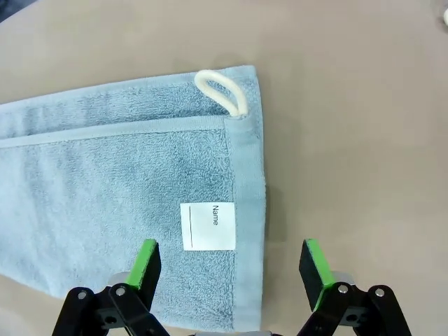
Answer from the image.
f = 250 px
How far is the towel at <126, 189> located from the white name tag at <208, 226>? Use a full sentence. The white name tag at <208, 226> lies at a distance from the towel at <126, 189> of about 62 millimeters.
